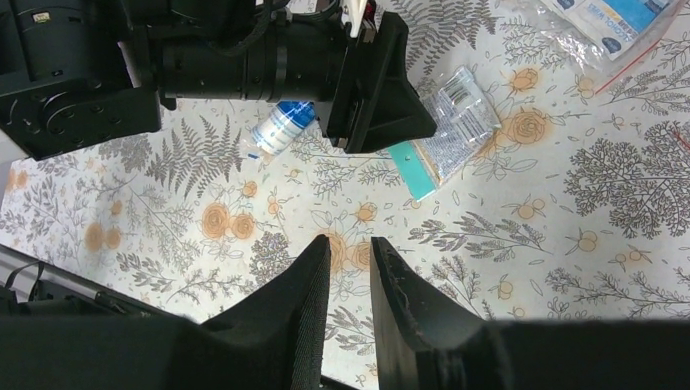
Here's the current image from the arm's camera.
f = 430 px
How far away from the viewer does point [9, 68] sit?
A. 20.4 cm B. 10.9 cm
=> A.
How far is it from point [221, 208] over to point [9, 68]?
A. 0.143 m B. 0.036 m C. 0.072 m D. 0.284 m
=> D.
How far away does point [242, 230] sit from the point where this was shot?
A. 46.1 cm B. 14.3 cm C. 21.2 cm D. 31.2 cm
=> A.
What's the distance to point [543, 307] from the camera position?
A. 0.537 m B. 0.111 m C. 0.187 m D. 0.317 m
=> D.
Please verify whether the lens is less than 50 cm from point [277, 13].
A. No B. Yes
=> B.
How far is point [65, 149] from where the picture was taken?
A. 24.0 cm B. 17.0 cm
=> A.
